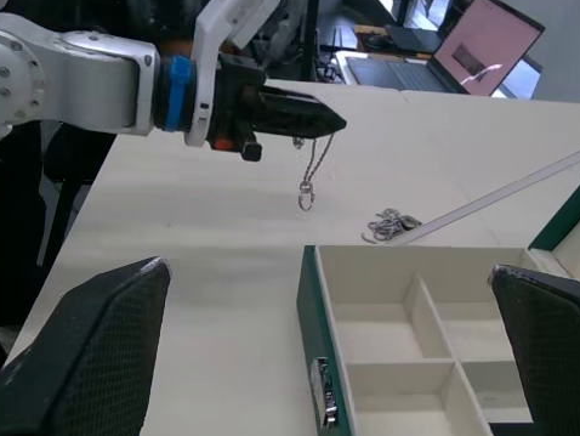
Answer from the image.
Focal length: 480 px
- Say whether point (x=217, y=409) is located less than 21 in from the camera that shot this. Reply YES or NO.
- YES
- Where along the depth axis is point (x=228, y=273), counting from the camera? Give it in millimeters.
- 367 mm
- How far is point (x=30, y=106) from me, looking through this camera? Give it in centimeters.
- 27.2 cm
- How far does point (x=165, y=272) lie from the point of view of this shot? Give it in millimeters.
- 99 mm
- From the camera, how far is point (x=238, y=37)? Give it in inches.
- 11.6 in
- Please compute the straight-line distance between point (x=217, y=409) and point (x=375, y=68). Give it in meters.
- 1.002 m
